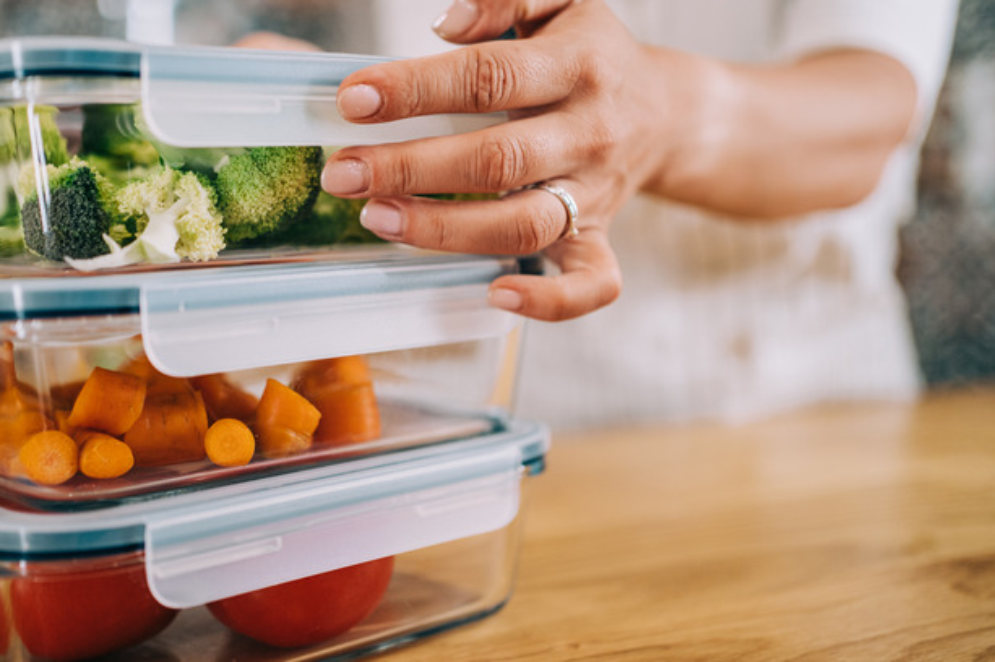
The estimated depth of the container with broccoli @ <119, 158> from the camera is 0.36 metres.
